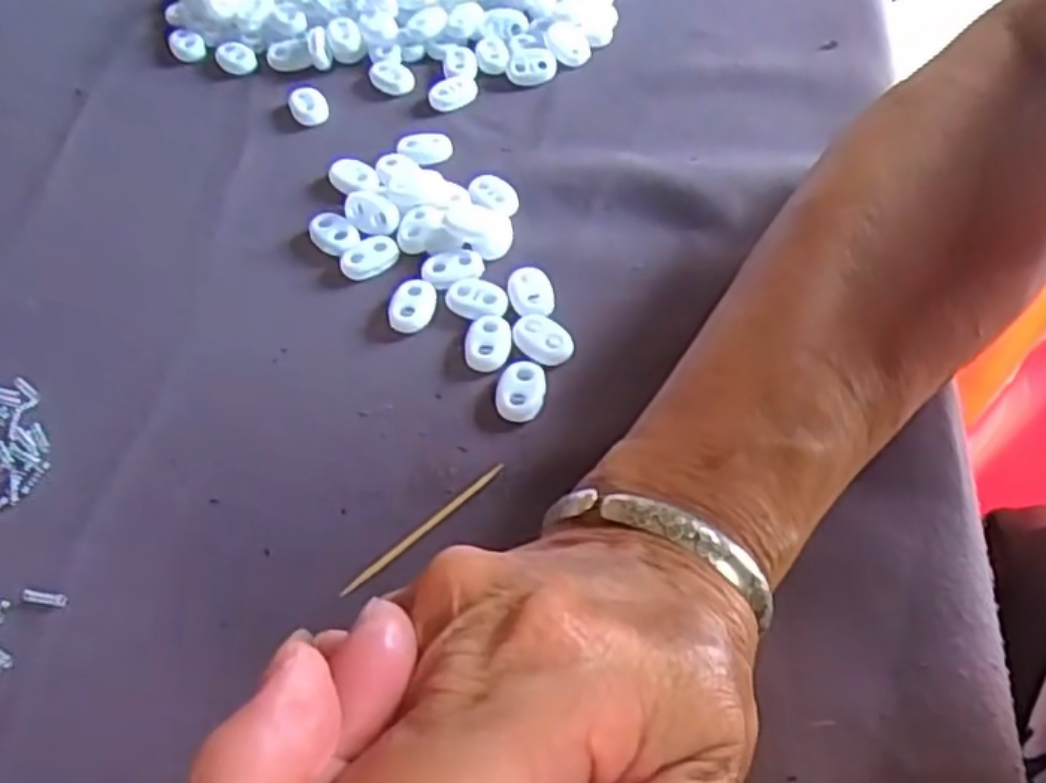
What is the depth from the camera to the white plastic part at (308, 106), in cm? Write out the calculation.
Edge pixels: (288, 106), (329, 107)
True size across the view ≈ 1.8 cm
Size in pixels = √((329 − 288)² + (107 − 106)²) = 41 px
Focal length ≈ 860 px
Distance = focal length × true size ÷ size in pixels = 860 × 1.8 ÷ 41 = 37.8 cm
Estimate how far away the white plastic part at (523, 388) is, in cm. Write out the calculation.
Edge pixels: (520, 360), (520, 424)
True size across the view ≈ 2.1 cm
Size in pixels = 424 − 360 = 64 px
Distance = focal length × true size ÷ size in pixels = 860 × 2.1 ÷ 64 = 28.2 cm
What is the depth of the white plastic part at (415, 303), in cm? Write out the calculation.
Edge pixels: (412, 279), (412, 333)
True size across the view ≈ 1.9 cm
Size in pixels = 333 − 279 = 54 px
Distance = focal length × true size ÷ size in pixels = 860 × 1.9 ÷ 54 = 30.3 cm
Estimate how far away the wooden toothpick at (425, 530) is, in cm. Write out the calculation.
Edge pixels: (339, 596), (504, 465)
True size across the view ≈ 6.2 cm
Size in pixels = √((504 − 339)² + (596 − 465)²) = 211 px
Distance = focal length × true size ÷ size in pixels = 860 × 6.2 ÷ 211 = 25.3 cm
